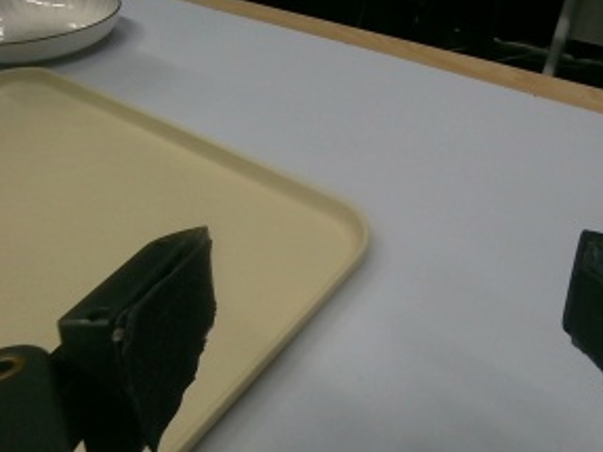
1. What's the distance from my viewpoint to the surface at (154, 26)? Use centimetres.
Somewhere near 53.6 cm.
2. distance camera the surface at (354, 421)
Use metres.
I'd estimate 0.186 m.
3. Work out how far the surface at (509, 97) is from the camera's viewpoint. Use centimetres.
That's 38.3 cm.
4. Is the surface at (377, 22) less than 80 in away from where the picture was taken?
yes
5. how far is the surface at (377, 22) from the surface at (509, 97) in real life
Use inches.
approx 54.6 in
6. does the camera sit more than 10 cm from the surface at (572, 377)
yes
